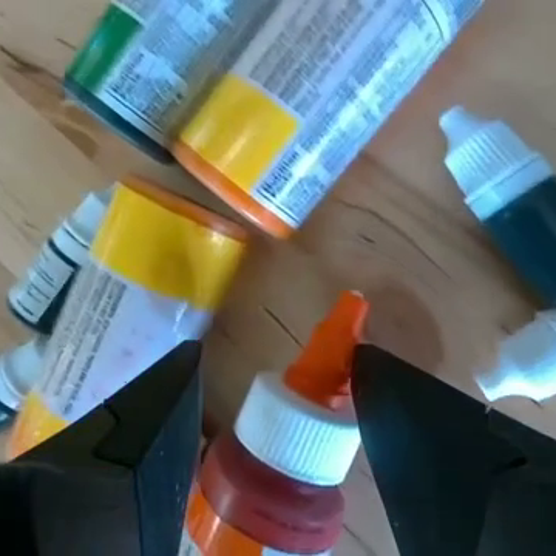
[request] Suppose something hits the dark teal bottle at (532, 218) on the side opposite the red bottle at (269, 479). Does the dark teal bottle at (532, 218) move left or right in the image?
(A) left (B) right
[reply] (A)
[request] To start with the rightmost of the two items in the image, which should the arm pick up, the white collar at (288, 440) or the dark teal bottle at (532, 218)?
(A) the dark teal bottle (B) the white collar
[reply] (A)
[request] Suppose a haze effect is added that grows stronger toward the top of the picture; which of the white collar at (288, 440) or the dark teal bottle at (532, 218) looks hazier?
(A) the white collar (B) the dark teal bottle
[reply] (B)
[request] Cutting away the image from the bottom up, is the red bottle at (269, 479) gone before the dark teal bottle at (532, 218)?
(A) no (B) yes
[reply] (B)
